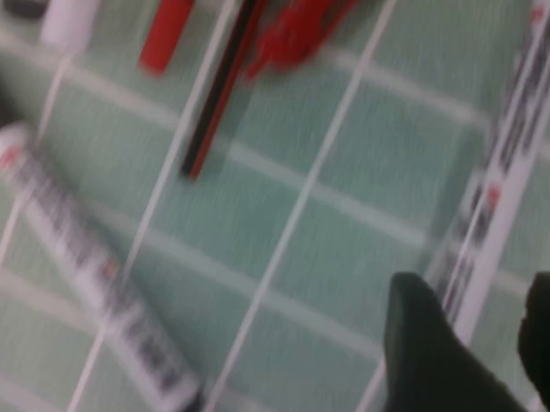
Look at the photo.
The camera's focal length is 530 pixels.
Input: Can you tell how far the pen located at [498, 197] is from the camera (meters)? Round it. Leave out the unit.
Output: 0.17
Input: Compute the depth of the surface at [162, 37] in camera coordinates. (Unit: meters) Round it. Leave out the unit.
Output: 0.18
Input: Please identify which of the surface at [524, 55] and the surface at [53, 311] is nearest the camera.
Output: surface at [524, 55]
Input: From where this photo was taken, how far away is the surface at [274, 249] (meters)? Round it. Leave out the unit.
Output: 0.19
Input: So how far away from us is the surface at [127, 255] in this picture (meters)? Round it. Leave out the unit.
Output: 0.19
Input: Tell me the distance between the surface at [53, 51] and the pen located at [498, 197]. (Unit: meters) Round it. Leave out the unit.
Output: 0.16
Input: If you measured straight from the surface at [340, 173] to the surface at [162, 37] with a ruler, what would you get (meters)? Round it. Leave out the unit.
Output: 0.07
